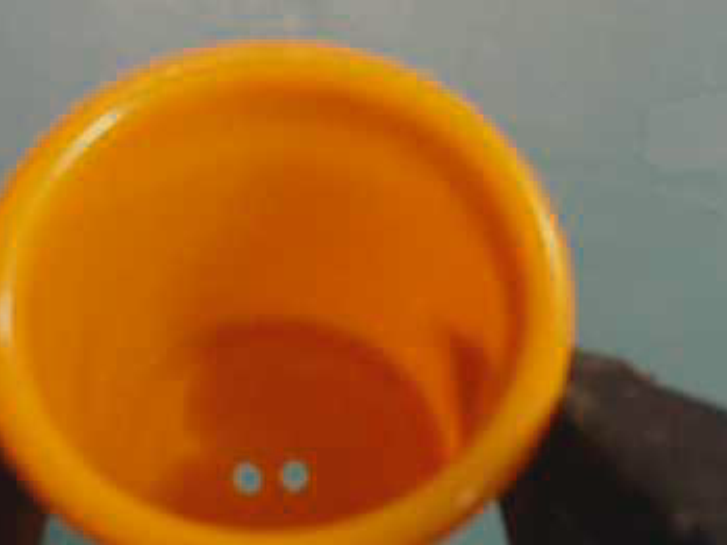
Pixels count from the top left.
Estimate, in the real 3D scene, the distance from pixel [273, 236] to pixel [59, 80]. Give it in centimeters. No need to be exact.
Going straight from pixel [273, 236] to pixel [59, 80] covers 13 cm.
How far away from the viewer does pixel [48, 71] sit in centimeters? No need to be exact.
From the lens, pixel [48, 71] is about 27 cm away.
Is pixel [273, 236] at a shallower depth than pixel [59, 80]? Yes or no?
yes
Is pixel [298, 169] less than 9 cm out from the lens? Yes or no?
no
